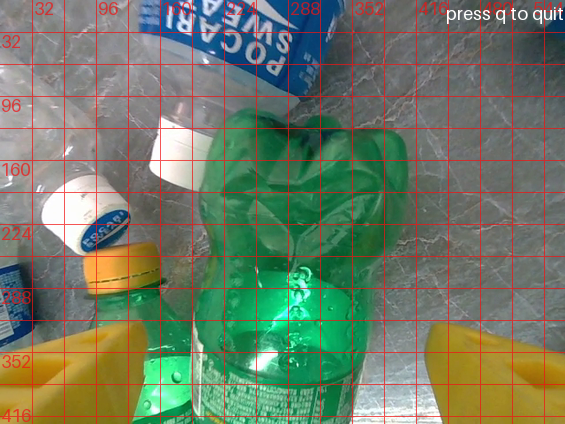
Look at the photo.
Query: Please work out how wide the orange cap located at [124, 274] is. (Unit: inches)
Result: About 0.7 in, judging by the image.
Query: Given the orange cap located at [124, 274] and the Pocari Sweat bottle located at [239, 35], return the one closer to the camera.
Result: The nearer one is the Pocari Sweat bottle.
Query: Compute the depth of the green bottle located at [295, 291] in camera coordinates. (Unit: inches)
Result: 3.5 in from the camera.
